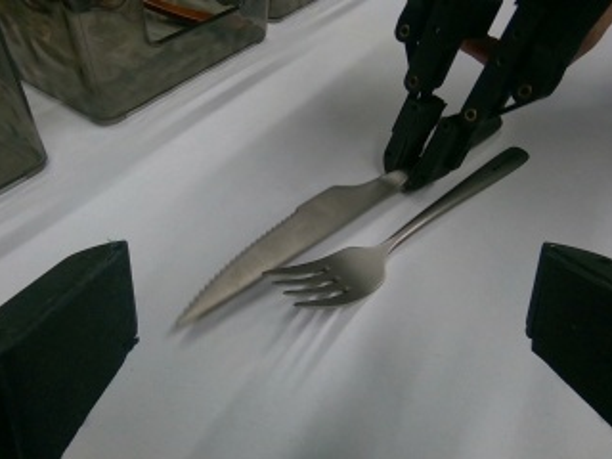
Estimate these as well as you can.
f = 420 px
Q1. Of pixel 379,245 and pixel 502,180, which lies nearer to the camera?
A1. pixel 379,245

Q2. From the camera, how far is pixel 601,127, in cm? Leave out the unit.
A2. 28.8

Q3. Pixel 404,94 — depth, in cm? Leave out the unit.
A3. 28.1

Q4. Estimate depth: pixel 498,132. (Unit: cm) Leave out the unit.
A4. 26.2

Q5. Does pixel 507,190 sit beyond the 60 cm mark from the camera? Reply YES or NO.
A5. NO

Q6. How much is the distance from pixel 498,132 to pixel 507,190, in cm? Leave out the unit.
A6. 5.4

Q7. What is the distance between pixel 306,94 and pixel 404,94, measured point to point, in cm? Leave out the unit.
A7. 6.8

